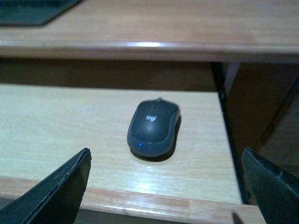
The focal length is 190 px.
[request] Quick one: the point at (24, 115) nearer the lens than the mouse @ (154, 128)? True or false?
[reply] False.
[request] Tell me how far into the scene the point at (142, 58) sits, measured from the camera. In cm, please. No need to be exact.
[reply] Around 30 centimetres.
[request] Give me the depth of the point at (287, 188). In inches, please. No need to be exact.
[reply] Around 3 inches.
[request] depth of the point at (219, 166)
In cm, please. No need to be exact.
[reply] Around 21 centimetres.
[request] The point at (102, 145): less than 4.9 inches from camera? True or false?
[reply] False.
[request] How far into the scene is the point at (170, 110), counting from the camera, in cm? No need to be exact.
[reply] Around 25 centimetres.
